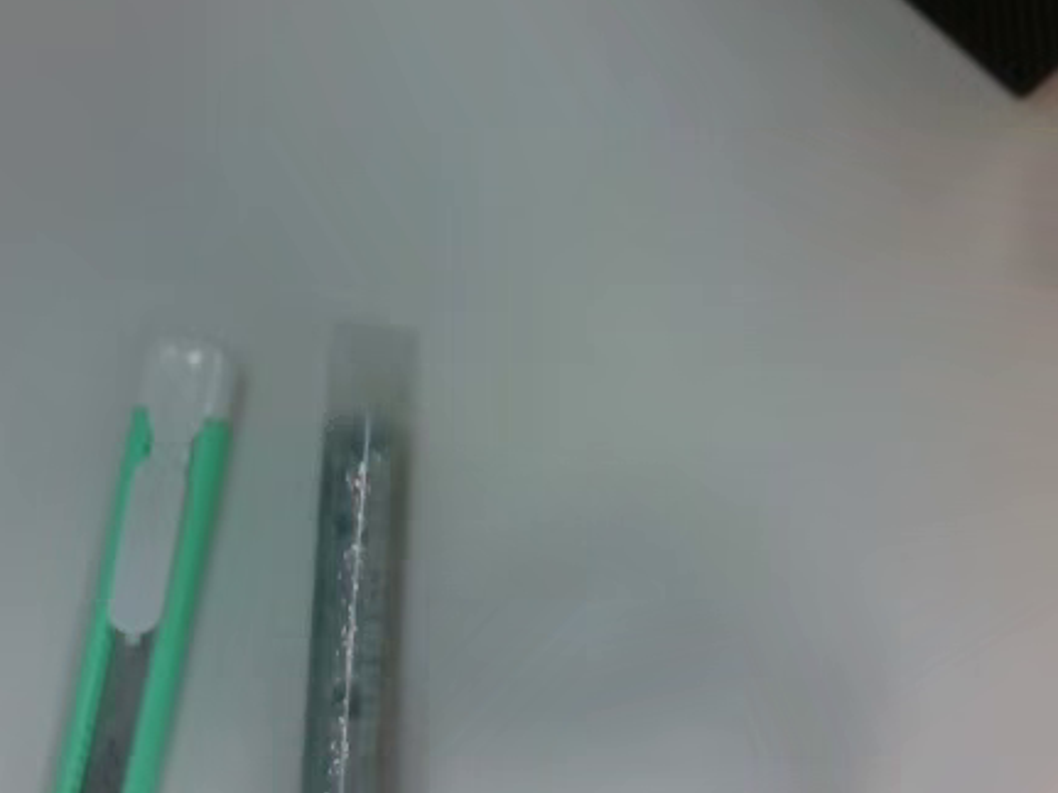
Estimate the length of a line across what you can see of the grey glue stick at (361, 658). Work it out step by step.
Actual span: about 1.5 cm
Edges: (308, 656), (399, 661)
Span in pixels = sqrt((399 - 308)^2 + (661 - 656)^2) = 91 px
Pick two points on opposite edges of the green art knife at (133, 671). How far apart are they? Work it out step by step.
Actual span: about 1.6 cm
Edges: (80, 660), (181, 682)
Span in pixels = sqrt((181 - 80)^2 + (682 - 660)^2) = 103 px
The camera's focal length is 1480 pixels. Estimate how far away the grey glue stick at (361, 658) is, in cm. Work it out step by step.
Distance from the camera = focal length * actual span / span in pixels = 1480 * 1.5 / 91 = 24.4 cm
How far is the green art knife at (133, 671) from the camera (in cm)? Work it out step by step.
Distance from the camera = focal length * actual span / span in pixels = 1480 * 1.6 / 103 = 23.0 cm
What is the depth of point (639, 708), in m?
0.24
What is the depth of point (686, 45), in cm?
25.9
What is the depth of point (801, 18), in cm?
26.0
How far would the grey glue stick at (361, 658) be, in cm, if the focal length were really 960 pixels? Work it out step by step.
Distance from the camera = focal length * actual span / span in pixels = 960 * 1.5 / 91 = 15.8 cm
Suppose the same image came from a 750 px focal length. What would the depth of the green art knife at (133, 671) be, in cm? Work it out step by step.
Distance from the camera = focal length * actual span / span in pixels = 750 * 1.6 / 103 = 11.7 cm
